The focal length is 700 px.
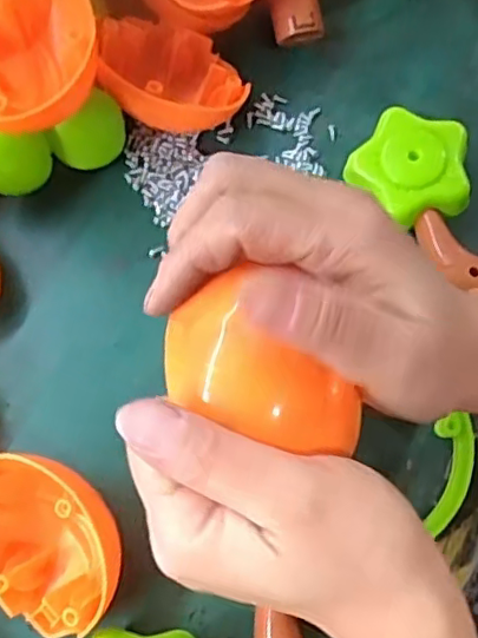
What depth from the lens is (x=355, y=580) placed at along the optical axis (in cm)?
18.9

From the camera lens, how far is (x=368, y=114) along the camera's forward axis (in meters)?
0.427

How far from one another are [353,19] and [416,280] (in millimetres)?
300

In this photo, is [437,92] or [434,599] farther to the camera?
[437,92]

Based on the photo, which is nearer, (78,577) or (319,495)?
(319,495)

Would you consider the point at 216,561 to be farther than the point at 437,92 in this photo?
No

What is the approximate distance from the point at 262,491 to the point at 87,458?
0.678ft

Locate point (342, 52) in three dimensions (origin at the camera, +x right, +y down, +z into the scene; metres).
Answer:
(0.066, -0.166, 0.442)

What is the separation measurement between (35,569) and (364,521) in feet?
0.712

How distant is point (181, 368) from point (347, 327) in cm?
5.2

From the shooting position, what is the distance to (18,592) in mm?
340

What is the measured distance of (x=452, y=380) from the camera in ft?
0.732

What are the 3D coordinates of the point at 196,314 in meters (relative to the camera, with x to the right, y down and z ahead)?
(-0.012, -0.001, 0.212)

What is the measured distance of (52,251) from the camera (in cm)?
41.7

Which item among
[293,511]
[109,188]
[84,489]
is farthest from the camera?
[109,188]

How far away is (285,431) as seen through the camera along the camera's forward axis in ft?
0.675

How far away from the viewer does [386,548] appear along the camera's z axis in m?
0.193

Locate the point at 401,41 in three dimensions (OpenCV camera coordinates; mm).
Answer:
(105, -175, 445)

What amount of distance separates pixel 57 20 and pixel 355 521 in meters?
0.295

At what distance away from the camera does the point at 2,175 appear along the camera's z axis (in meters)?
0.388

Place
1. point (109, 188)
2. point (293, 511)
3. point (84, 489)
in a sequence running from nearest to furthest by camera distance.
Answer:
point (293, 511) → point (84, 489) → point (109, 188)

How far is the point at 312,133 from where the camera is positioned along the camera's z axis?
423 millimetres

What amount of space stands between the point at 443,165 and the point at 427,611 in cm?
25.3
